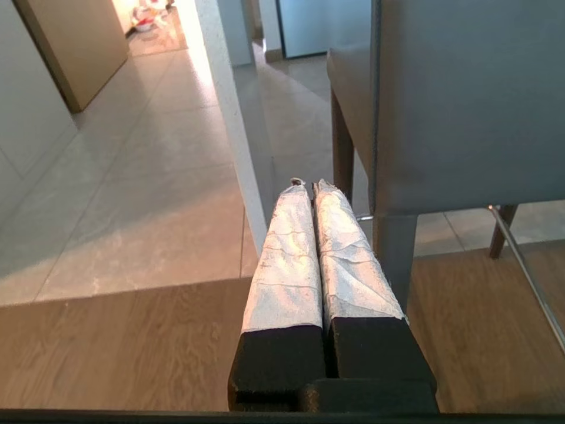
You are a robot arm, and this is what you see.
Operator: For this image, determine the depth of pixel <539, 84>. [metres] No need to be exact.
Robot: About 0.29 metres.
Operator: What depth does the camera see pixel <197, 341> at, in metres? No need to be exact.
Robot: About 0.92 metres.
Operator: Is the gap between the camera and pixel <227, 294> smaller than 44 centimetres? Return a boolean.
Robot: False
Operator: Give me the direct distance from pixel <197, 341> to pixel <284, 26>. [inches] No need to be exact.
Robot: About 76 inches.
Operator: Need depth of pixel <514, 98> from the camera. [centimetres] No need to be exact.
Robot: About 30 centimetres.
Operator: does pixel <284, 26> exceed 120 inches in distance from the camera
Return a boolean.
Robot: False
